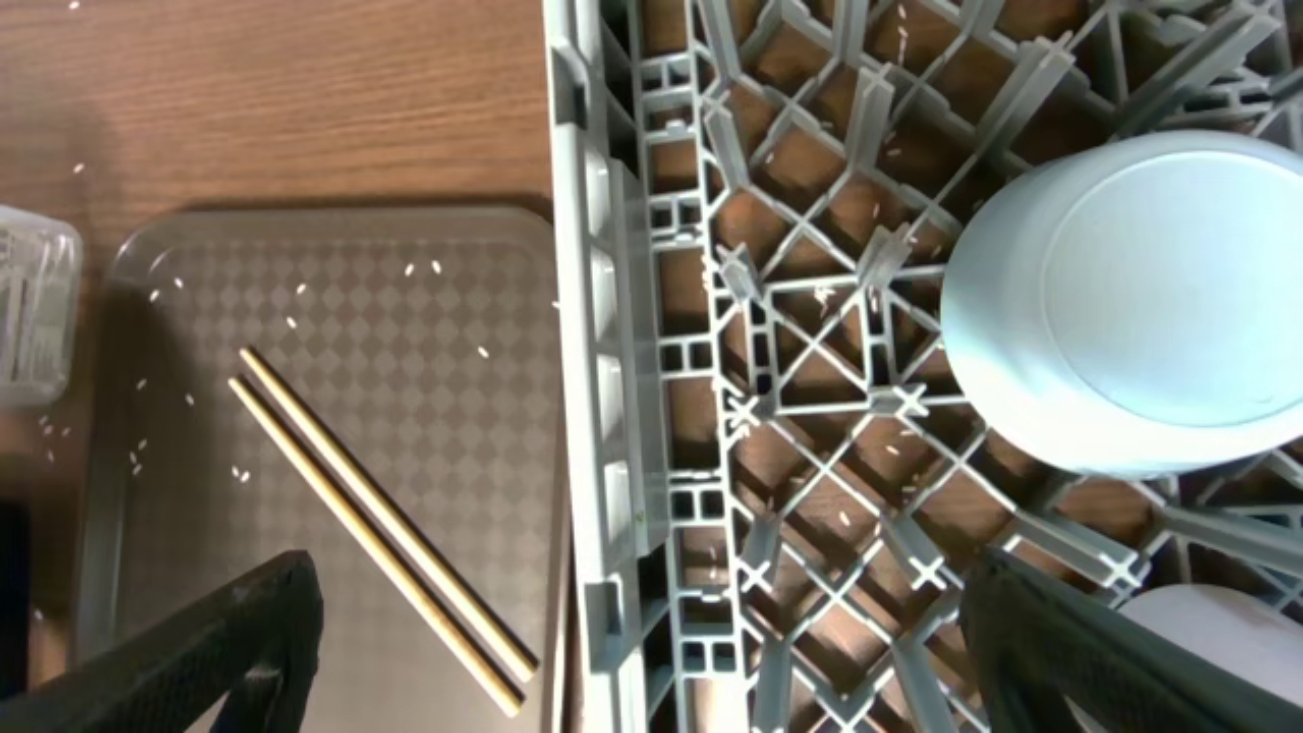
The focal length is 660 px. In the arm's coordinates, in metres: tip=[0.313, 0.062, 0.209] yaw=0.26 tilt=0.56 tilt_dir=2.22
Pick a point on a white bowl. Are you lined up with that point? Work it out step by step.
White bowl: pixel (1132, 306)
Going straight down, the gripper lands at: (757, 479)
Error right in the image ~ 0.116 m
Error up in the image ~ 0.060 m
Image right, in the arm's axes = (cos(yaw), sin(yaw)) = (cos(0.26), sin(0.26)) = (0.966, 0.257)
Image up, in the arm's axes = (-sin(yaw), cos(yaw)) = (-0.257, 0.966)
Move = error right * image right + error up * image up = 0.116 * (0.966, 0.257) + 0.060 * (-0.257, 0.966) = (0.097, 0.088) m
Goal = tip + move = (0.313, 0.062) + (0.097, 0.088) = (0.410, 0.150) m
Length of the move = sqrt(0.097**2 + 0.088**2) = 0.131 m
Lined up (within 0.02 m)? 0.131 >= 0.02, so no
